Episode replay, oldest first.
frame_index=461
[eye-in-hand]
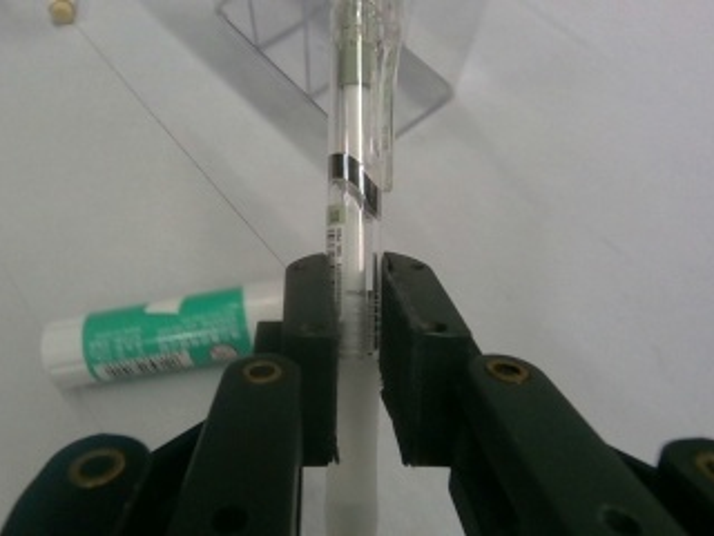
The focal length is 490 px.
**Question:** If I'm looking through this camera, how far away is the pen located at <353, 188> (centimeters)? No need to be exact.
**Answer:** About 8 cm.

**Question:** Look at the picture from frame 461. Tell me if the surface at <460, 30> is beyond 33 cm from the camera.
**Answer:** No.

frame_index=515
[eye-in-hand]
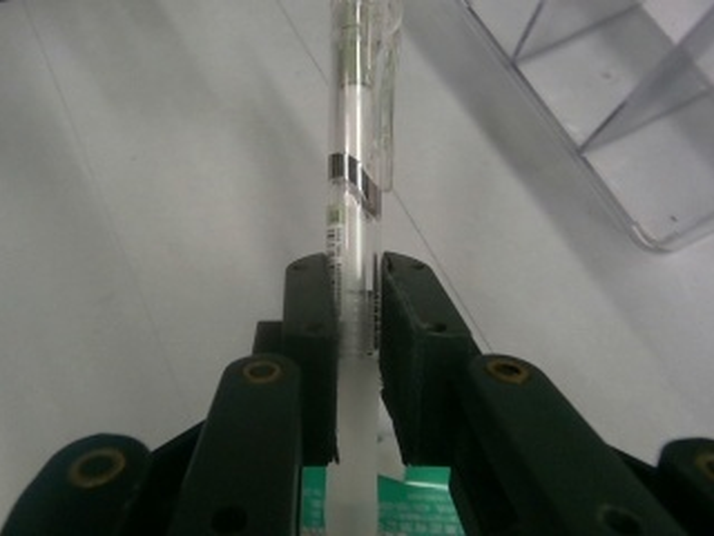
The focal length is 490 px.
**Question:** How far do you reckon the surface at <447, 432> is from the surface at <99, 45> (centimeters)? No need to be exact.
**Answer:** About 19 cm.

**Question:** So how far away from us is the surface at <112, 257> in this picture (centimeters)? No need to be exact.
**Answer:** About 16 cm.

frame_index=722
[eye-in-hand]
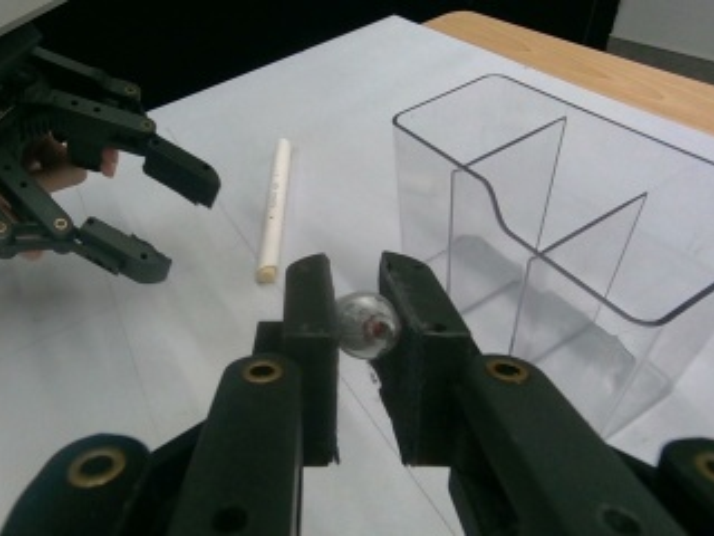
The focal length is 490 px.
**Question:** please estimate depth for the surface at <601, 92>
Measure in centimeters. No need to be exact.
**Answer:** About 44 cm.

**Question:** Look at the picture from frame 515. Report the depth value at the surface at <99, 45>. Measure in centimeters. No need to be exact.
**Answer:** About 18 cm.

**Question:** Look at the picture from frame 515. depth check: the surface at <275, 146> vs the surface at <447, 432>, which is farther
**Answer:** The surface at <275, 146>.

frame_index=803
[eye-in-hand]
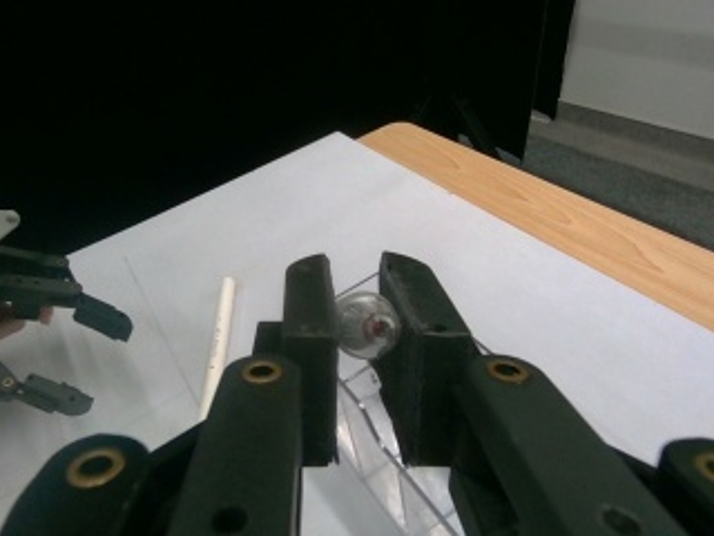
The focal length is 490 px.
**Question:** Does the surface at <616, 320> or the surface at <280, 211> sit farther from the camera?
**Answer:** The surface at <280, 211>.

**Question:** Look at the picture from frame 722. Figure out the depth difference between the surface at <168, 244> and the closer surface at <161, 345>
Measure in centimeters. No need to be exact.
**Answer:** About 6 cm.

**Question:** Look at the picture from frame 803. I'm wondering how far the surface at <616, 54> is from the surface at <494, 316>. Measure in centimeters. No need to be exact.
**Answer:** About 152 cm.

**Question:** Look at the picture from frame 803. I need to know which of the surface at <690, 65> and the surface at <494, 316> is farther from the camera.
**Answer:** The surface at <690, 65>.

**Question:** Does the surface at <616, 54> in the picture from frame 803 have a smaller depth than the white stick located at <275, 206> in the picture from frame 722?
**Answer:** No.

